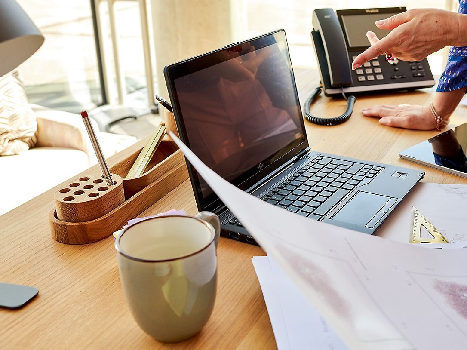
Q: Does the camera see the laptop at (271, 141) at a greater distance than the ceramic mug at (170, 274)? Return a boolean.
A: true
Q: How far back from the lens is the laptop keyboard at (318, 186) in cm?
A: The camera is 102.0 centimetres from the laptop keyboard at (318, 186).
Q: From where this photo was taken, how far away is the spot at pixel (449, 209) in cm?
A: Approximately 97.9 centimetres.
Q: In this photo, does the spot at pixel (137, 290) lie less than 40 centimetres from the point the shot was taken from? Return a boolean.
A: false
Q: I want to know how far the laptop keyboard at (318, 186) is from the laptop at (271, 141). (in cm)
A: About 9.0 centimetres.
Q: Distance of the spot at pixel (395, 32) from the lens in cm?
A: 106.4 centimetres, roughly.
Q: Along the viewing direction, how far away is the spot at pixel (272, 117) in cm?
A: It's 105.0 centimetres away.
